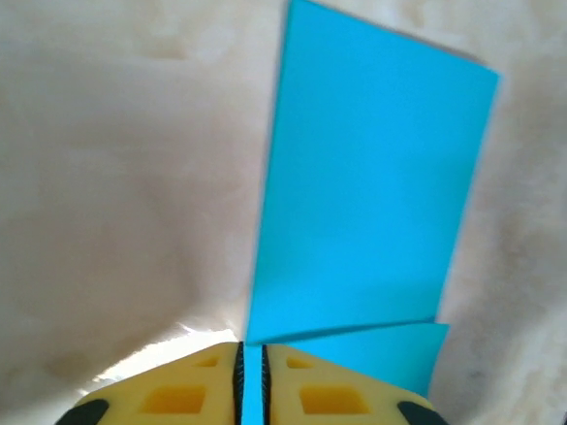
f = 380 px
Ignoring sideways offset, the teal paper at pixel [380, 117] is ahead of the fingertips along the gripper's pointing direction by 2.3 in.
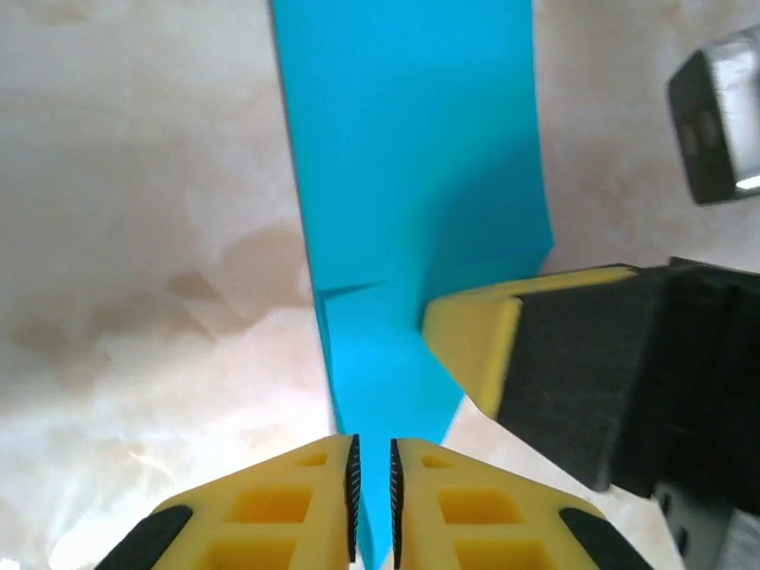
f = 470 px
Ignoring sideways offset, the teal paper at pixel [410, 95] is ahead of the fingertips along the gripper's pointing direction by 3.7 in.
